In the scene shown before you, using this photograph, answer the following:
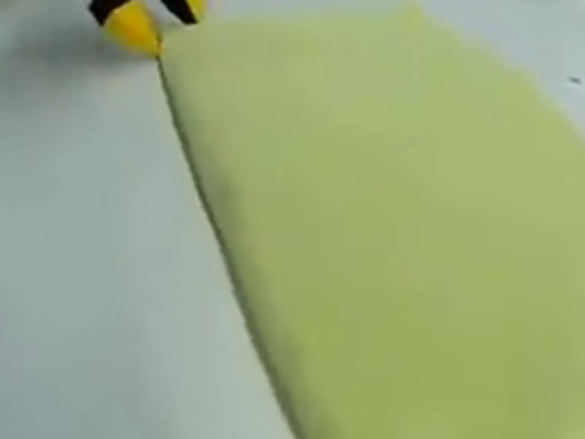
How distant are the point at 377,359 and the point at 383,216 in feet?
0.207

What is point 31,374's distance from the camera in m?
0.138

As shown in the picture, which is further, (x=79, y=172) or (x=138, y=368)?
(x=79, y=172)

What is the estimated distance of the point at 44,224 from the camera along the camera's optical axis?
0.613 ft

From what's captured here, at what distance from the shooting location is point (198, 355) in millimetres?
142

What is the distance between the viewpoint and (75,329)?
150 millimetres

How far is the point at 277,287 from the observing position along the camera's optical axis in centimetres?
15.5

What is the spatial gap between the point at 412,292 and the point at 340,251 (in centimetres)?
3.0

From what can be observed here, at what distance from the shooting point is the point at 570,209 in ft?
0.628

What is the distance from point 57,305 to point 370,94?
0.604ft

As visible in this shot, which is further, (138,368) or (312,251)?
(312,251)

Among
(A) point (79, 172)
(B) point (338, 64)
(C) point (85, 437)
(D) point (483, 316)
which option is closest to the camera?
(C) point (85, 437)

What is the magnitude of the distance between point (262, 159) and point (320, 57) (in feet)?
0.359

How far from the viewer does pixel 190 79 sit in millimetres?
259

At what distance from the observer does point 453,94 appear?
0.845ft

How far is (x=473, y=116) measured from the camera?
0.242m

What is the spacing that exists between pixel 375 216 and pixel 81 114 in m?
0.185

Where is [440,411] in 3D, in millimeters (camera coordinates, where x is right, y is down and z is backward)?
(43, 56, -122)

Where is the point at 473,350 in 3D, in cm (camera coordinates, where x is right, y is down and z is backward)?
(5.8, 4.2, -13.6)

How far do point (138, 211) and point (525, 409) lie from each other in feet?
0.543

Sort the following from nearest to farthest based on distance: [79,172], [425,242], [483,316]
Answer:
1. [483,316]
2. [425,242]
3. [79,172]

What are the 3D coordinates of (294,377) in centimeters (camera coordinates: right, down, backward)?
(0.0, 4.7, -13.4)

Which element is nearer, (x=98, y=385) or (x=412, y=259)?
(x=98, y=385)
